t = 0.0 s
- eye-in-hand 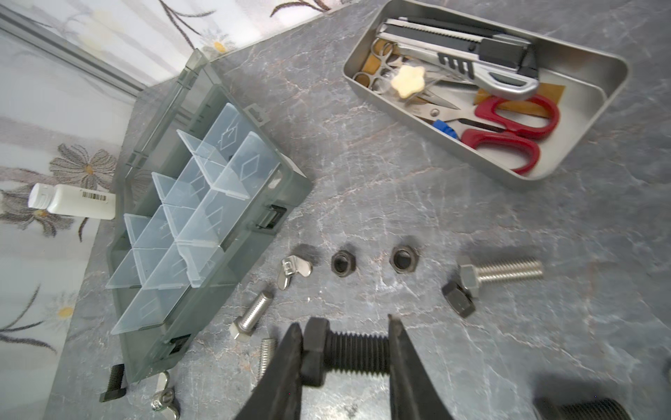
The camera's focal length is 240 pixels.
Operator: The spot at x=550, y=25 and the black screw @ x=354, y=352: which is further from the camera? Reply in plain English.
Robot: The more distant is the spot at x=550, y=25.
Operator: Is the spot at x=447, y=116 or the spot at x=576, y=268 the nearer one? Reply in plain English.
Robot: The spot at x=576, y=268 is in front.
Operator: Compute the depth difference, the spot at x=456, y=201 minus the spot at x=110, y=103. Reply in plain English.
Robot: Just about -359 mm.
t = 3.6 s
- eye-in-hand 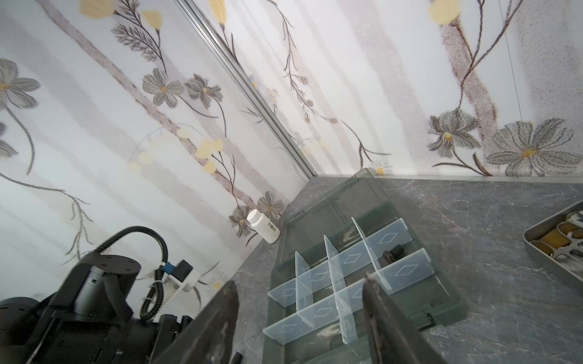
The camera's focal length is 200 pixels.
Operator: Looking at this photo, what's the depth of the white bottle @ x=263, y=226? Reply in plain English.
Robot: Its depth is about 615 mm.
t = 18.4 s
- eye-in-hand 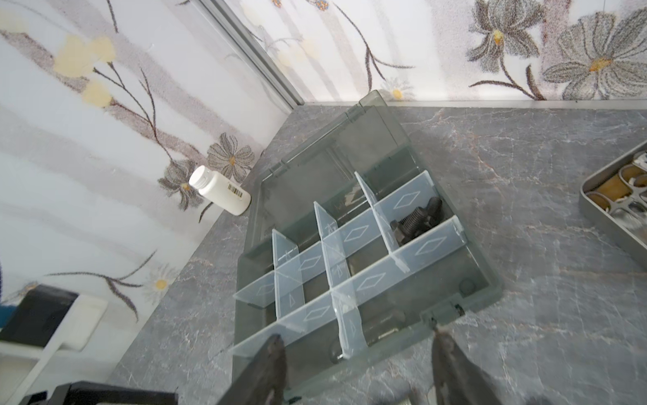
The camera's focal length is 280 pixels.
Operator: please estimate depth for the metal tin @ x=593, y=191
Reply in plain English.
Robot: Its depth is about 229 mm.
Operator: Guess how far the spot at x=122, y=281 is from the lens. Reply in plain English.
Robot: 608 mm or so.
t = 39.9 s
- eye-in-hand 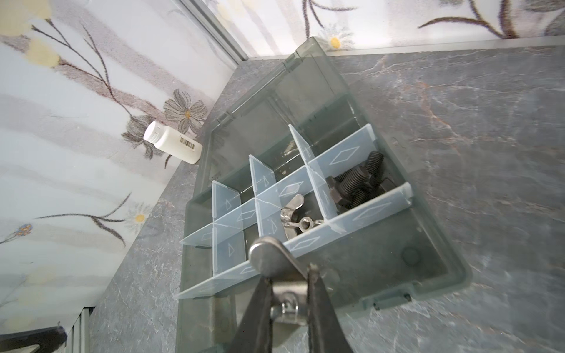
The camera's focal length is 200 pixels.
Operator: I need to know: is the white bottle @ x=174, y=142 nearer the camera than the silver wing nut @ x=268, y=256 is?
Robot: nope
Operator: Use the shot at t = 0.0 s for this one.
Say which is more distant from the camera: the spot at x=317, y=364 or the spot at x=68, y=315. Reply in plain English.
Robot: The spot at x=68, y=315 lies farther out.
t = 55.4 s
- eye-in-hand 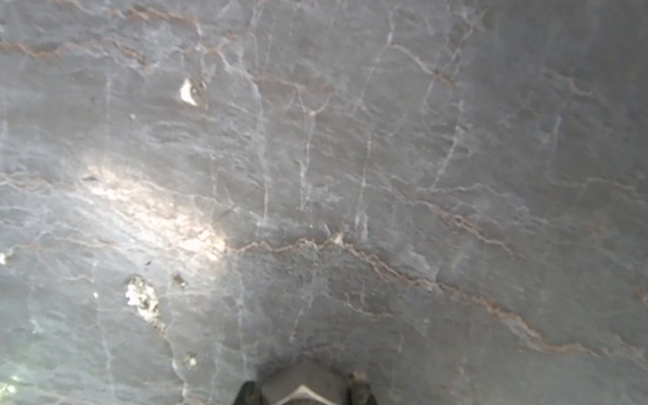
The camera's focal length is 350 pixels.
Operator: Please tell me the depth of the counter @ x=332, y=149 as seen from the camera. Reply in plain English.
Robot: Maybe 86 mm.
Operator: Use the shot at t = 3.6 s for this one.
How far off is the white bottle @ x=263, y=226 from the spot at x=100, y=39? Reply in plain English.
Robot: It comes to 616 mm.
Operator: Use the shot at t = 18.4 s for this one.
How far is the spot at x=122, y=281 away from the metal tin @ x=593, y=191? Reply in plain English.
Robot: Straight line: 755 mm.
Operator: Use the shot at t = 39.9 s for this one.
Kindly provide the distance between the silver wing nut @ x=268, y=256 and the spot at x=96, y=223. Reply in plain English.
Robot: The distance is about 598 mm.
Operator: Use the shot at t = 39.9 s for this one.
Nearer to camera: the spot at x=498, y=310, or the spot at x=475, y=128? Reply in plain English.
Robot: The spot at x=498, y=310 sits closer.
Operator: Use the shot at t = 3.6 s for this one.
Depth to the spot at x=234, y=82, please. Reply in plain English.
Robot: That's 692 mm.
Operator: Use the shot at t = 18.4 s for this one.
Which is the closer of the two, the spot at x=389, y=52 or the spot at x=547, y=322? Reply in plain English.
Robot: Going with the spot at x=547, y=322.
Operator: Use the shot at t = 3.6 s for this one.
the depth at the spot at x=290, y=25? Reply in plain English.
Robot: Roughly 460 mm.
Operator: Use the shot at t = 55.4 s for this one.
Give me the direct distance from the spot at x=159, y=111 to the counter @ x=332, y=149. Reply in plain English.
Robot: approx 43 mm
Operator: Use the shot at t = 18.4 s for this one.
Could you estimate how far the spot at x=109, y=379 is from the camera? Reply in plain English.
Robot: 580 mm.
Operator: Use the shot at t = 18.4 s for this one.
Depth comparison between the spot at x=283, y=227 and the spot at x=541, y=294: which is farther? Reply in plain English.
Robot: Looks like the spot at x=283, y=227.
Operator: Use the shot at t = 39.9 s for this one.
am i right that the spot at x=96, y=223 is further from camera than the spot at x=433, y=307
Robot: yep
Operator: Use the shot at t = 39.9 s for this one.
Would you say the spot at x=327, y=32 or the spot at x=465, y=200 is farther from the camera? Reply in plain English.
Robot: The spot at x=327, y=32 is further.
